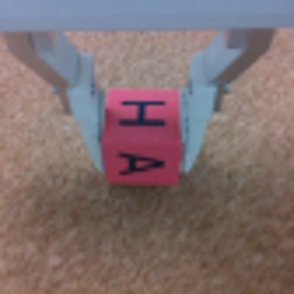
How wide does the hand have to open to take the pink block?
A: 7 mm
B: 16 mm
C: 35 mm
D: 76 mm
C
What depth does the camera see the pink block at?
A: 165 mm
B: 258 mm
A
